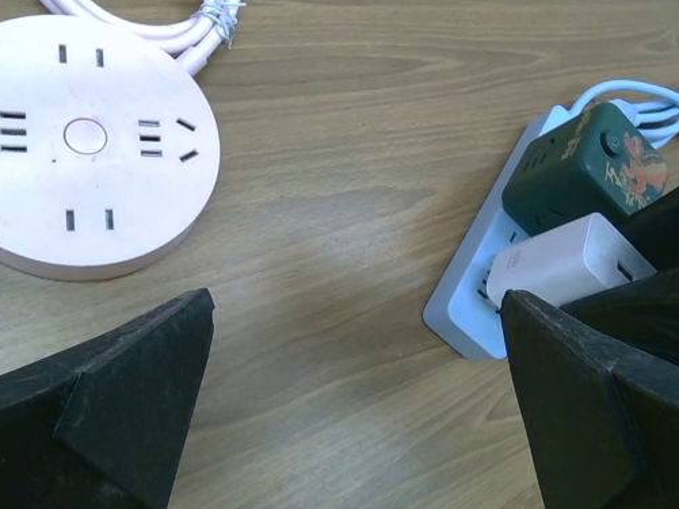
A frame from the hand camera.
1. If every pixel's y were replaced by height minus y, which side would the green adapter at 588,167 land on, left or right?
right
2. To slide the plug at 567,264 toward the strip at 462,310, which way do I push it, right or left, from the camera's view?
left
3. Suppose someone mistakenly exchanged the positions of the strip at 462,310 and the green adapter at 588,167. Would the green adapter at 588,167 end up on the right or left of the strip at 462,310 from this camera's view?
left
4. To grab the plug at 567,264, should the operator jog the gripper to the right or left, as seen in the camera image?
right
